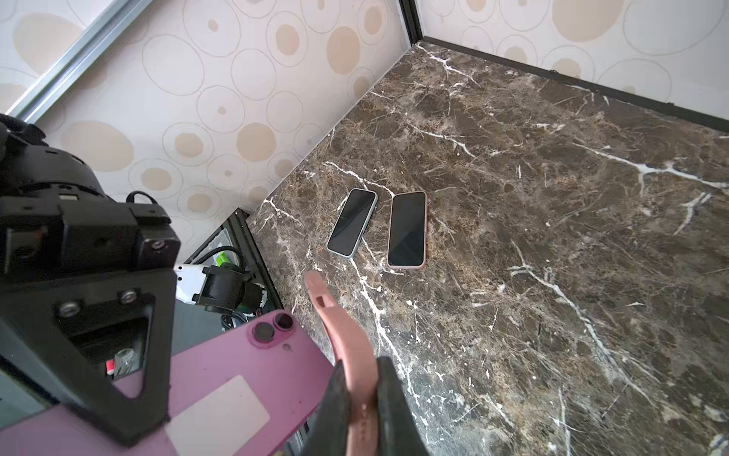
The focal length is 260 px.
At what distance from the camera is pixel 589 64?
47.6 centimetres

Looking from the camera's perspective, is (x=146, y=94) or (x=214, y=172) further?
(x=214, y=172)

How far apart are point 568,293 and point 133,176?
88.0 cm

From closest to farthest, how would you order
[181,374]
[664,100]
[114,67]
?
[181,374] < [664,100] < [114,67]

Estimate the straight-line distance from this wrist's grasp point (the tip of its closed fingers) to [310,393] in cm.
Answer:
8.8

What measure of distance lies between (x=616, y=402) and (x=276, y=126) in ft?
2.688

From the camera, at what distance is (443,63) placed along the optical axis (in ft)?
2.154

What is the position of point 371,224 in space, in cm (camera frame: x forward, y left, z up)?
(54.9, -1.6, 0.2)

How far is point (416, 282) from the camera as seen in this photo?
458 mm

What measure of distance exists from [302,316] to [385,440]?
1.658 feet

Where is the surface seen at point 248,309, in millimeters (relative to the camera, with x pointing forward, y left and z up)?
(542, 247, -166)

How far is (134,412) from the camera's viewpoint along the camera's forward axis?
11.2 centimetres

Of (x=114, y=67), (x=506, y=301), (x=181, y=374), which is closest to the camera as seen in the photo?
(x=181, y=374)

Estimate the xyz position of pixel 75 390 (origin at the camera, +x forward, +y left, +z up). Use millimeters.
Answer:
(104, 118, -63)

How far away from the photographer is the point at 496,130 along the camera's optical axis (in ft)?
1.680

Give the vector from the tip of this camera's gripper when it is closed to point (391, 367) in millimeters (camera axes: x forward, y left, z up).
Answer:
(-9, -10, 6)

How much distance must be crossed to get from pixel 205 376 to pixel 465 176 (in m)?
0.489

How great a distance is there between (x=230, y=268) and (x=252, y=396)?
41.1cm

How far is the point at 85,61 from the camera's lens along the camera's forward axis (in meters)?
0.444

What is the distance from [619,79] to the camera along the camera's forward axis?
0.454 m

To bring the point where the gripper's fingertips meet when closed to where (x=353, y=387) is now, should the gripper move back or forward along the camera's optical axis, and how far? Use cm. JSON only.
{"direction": "back", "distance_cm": 1.8}

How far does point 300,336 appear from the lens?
18.8 centimetres

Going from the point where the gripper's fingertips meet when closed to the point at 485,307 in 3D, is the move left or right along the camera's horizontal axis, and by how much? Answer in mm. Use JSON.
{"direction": "right", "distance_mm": 188}

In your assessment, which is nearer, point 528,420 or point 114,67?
point 528,420

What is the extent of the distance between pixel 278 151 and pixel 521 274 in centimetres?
67.5

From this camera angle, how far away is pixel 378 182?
58.6 centimetres

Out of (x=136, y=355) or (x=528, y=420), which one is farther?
(x=528, y=420)
